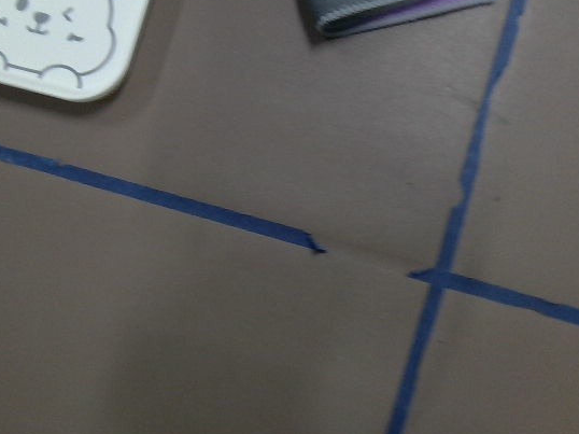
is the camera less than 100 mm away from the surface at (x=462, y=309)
No

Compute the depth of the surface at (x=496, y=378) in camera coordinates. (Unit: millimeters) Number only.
307

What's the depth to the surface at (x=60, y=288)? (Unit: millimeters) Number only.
320

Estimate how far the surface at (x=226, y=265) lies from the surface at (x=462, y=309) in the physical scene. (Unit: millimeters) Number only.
150

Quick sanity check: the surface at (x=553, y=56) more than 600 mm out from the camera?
No

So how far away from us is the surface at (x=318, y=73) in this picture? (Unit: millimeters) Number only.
331

